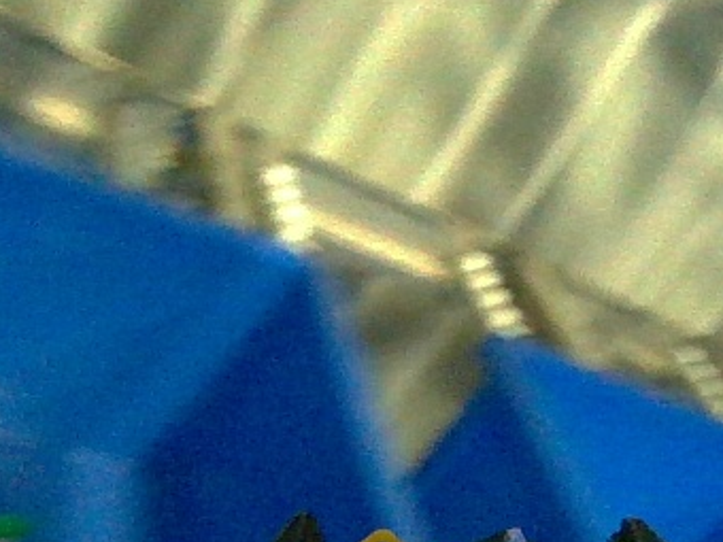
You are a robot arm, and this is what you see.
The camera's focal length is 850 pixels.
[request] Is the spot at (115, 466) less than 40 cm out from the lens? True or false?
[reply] False.
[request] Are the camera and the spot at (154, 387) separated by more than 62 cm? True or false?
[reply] False.
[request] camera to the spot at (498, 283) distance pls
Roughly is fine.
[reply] The distance between the camera and the spot at (498, 283) comes out to 96 cm.
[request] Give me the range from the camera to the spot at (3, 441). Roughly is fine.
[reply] Measured from the camera, the spot at (3, 441) is 47 cm away.
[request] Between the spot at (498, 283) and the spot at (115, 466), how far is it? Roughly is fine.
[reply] distance from the spot at (115, 466) to the spot at (498, 283) is roughly 56 cm
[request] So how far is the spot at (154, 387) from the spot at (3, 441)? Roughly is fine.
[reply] A straight line from the spot at (154, 387) to the spot at (3, 441) would be 9 cm long.
